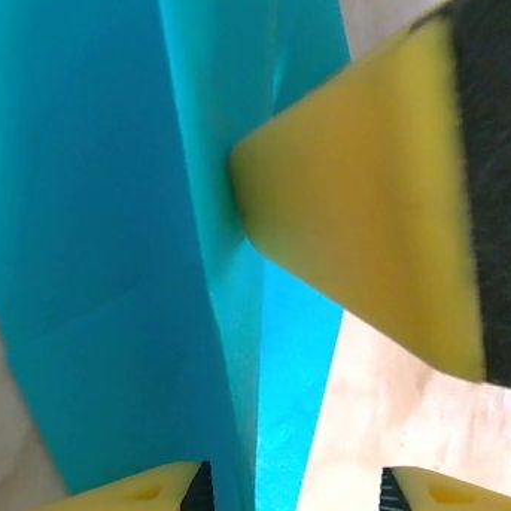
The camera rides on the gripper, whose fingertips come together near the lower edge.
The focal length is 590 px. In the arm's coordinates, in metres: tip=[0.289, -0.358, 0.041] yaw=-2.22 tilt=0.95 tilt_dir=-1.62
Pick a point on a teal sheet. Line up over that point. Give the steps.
Teal sheet: at (85, 64)
Where the gripper would land: (224, 471)
Offset right in the image: about -0.026 m
Offset up in the image: about 0.067 m
Image right, in the arm's axes = (cos(yaw), sin(yaw)) = (cos(-2.22), sin(-2.22)) = (-0.605, -0.797)
Image up, in the arm's axes = (-sin(yaw), cos(yaw)) = (0.797, -0.605)
Move = offset right * image right + offset up * image up = -0.026 * (-0.605, -0.797) + 0.067 * (0.797, -0.605) = (0.069, -0.020) m
Goal = tip + move = (0.289, -0.358) + (0.069, -0.020) = (0.358, -0.378) m
Distance to move = sqrt(0.069^2 + (-0.020)^2) = 0.072 m
Lined up already (within 0.02 m)? 0.072 >= 0.02, so no
